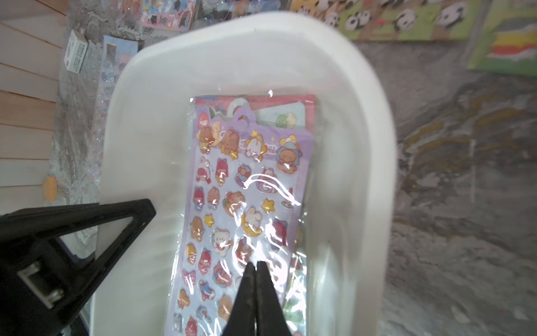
Measured left/right from the fingertips, the purple sheet at (232, 189) sits 19 mm to the left.
To point right at the panda sheet at (407, 18), I need to shift 78 mm to the right and 109 mm up.
The gap from the gripper tips to the stickers is around 83 mm.
The gripper's remaining advance to be level with the panda sheet at (407, 18) is 59 mm.
Projected onto the approach axis, the distance from the fingertips to the purple sheet at (232, 189) comes to 51 mm.
In the wrist camera image, the vertical offset of the purple sheet at (232, 189) from the gripper's pointing line is 13 mm up.
